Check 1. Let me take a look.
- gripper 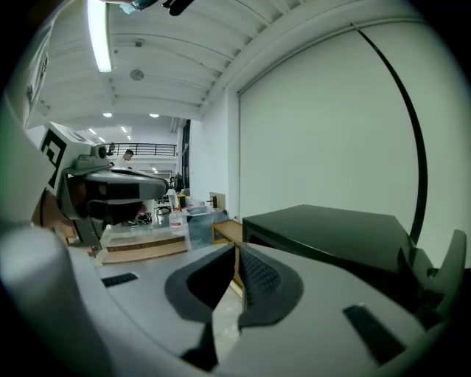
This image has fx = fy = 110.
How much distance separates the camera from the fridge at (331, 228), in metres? 0.20 metres
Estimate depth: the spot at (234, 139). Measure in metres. 1.51 metres
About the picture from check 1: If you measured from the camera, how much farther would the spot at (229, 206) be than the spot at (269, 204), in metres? 0.32 metres
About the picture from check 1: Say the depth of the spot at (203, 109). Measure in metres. 2.13 metres
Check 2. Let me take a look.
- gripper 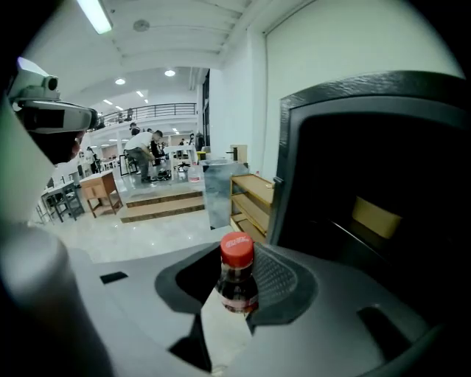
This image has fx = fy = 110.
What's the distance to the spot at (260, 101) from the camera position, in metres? 1.07 metres
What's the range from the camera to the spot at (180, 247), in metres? 1.10 metres
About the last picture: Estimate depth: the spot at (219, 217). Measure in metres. 1.38 metres
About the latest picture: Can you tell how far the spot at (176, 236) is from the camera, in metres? 1.25 metres
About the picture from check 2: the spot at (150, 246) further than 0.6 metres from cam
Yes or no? yes
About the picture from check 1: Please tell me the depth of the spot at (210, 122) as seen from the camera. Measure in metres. 1.97 metres
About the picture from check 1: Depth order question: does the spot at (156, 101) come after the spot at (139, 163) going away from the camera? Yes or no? no
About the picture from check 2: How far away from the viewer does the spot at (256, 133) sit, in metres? 1.20 metres
